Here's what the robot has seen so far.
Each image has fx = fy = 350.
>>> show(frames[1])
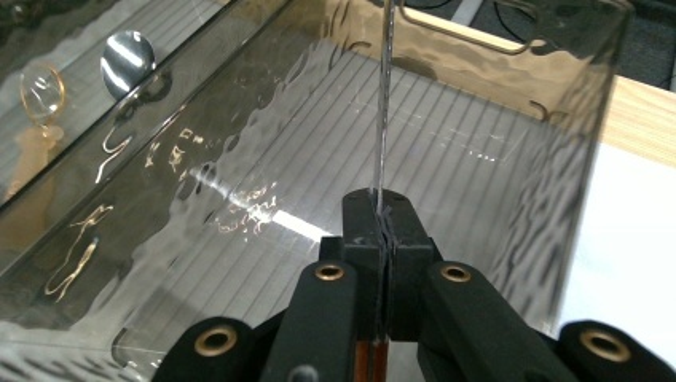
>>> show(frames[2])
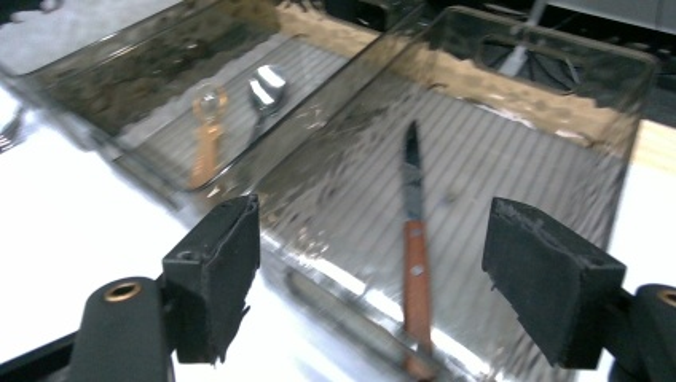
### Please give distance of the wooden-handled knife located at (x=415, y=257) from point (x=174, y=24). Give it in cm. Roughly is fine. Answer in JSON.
{"value_cm": 28}

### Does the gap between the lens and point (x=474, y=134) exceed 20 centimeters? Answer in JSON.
{"value": true}

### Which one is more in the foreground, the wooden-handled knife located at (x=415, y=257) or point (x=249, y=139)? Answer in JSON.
{"value": "wooden-handled knife located at (x=415, y=257)"}

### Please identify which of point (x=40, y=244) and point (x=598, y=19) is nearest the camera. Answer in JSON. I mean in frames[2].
{"value": "point (x=40, y=244)"}

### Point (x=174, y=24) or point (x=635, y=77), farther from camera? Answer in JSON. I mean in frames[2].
{"value": "point (x=174, y=24)"}

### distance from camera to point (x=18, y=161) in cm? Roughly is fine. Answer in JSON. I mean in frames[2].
{"value_cm": 30}

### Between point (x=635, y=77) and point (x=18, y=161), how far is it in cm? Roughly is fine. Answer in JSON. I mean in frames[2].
{"value_cm": 49}

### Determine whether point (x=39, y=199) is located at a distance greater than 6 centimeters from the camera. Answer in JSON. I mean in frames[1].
{"value": true}

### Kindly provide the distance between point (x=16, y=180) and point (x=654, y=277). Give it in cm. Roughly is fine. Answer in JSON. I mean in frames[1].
{"value_cm": 36}

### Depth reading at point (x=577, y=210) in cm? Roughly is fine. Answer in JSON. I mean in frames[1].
{"value_cm": 12}

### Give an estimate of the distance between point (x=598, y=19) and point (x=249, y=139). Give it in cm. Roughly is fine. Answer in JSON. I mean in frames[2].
{"value_cm": 185}

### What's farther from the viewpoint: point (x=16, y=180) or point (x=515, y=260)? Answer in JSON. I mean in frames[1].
{"value": "point (x=16, y=180)"}

